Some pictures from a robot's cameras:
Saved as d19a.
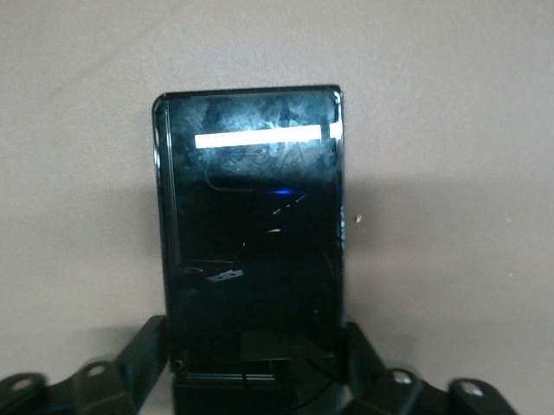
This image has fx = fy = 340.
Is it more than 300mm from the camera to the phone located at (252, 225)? no
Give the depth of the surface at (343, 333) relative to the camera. 130mm
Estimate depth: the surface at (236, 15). 129mm
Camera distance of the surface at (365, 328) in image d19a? 141mm
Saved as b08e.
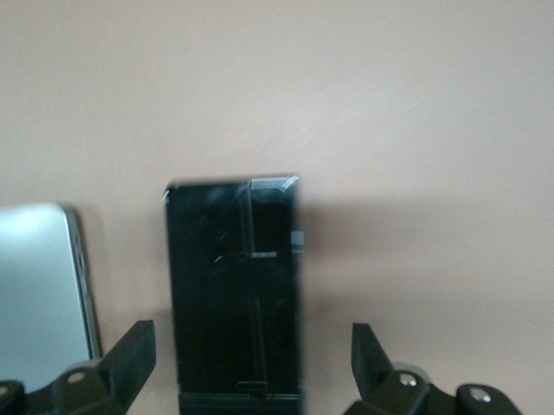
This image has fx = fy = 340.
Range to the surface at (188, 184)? 190mm
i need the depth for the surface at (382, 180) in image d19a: 134mm
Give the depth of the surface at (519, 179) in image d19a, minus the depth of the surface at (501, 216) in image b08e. -42mm
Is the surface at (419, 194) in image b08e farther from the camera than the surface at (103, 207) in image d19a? yes
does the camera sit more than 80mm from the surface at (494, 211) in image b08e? yes
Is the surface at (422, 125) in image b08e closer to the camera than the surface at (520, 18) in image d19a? no
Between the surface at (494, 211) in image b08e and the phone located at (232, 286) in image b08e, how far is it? 142mm
